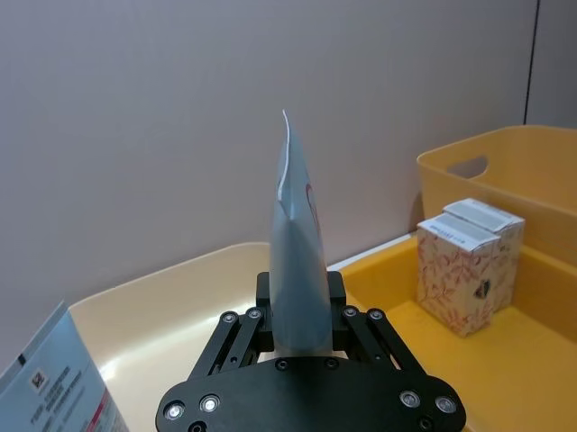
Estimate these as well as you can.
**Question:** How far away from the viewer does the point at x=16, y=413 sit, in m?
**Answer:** 0.142 m

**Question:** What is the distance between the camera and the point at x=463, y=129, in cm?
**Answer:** 49.7 cm

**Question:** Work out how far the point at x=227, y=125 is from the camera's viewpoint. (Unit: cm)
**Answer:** 36.9 cm

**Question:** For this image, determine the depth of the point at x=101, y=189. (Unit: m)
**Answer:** 0.342 m

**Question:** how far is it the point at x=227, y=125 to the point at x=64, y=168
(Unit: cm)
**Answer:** 15.8 cm

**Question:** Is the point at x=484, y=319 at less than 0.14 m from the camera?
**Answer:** No

